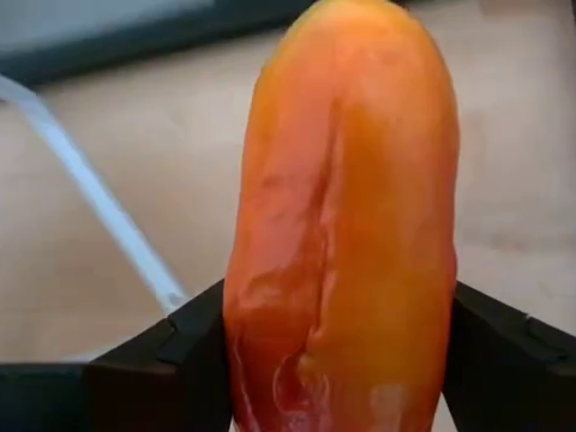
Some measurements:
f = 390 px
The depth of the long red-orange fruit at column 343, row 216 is 0.07 m.
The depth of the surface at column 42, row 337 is 0.27 m.
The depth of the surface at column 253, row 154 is 0.08 m.
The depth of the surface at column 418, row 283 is 0.07 m.
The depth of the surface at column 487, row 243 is 0.19 m.
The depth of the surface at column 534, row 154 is 0.19 m.
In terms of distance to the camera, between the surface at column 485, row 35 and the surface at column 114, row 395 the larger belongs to the surface at column 485, row 35.
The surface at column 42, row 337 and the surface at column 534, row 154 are 0.33 m apart.
